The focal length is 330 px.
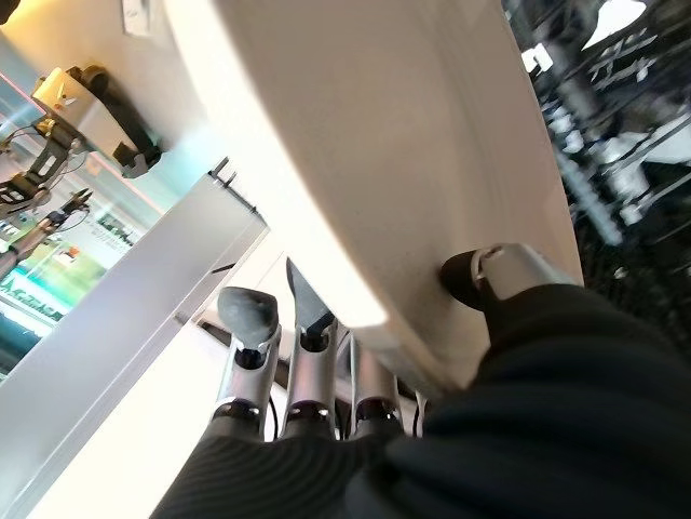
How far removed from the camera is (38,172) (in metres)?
1.428

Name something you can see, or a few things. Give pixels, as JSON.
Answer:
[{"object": "plate", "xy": [400, 163]}]
